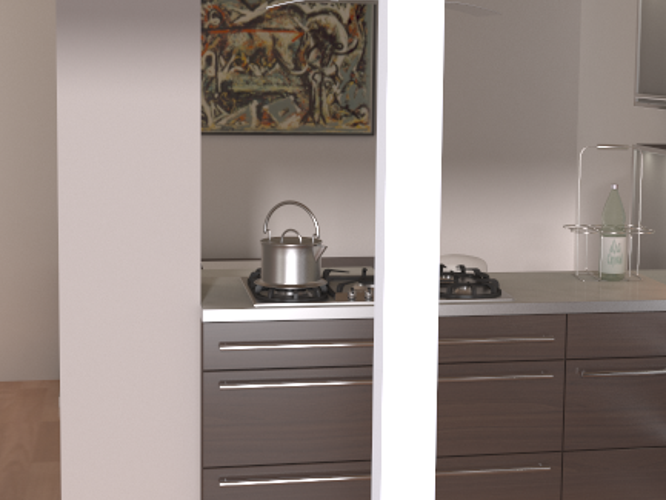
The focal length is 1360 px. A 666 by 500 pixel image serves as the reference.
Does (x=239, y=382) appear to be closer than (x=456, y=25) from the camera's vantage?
Yes

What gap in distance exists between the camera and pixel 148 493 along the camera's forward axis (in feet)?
13.4

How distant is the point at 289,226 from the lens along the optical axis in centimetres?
702

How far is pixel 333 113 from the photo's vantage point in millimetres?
6957

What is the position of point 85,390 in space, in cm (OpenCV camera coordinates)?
(-71, 40, 402)

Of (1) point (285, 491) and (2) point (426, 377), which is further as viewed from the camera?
(1) point (285, 491)

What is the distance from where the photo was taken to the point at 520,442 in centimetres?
416

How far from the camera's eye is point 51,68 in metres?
6.74

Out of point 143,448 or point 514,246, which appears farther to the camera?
point 514,246

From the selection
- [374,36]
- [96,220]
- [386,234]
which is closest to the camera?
[386,234]

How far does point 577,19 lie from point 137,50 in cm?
374

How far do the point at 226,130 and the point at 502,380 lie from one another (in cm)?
312

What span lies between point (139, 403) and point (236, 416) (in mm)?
287

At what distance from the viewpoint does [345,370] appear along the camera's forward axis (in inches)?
159

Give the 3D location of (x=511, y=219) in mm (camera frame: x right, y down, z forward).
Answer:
(948, -164, 7194)

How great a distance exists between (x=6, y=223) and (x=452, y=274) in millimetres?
3095

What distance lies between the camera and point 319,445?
4068 mm

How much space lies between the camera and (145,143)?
12.9 ft

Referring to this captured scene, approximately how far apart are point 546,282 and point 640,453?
64 cm

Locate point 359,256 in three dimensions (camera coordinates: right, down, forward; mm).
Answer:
(139, 31, 7101)

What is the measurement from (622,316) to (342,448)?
945mm

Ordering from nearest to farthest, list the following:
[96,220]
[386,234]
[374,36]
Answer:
1. [386,234]
2. [96,220]
3. [374,36]

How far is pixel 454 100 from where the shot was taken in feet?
23.2
